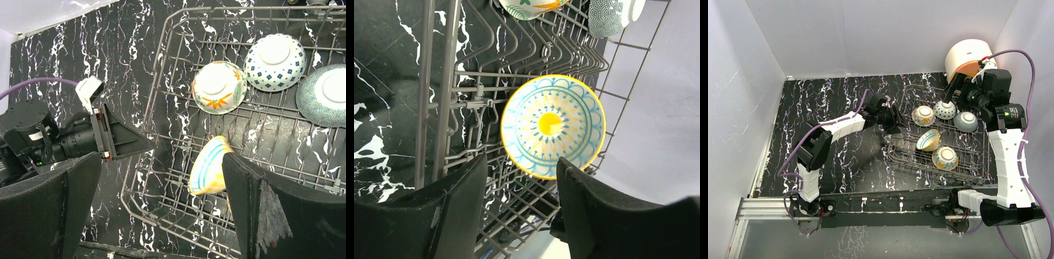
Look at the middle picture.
Query: Where is the yellow-rimmed bowl seen at x=553, y=127 left-right relative to the gripper fingers, and how far? Answer in a sentence.
Result: That's 0.040 m to the right.
Query: In the approach direction, what's the distance between the fingertips and the yellow-rimmed bowl seen at x=553, y=127? Answer in a sentence.
Result: It's 0.102 m.
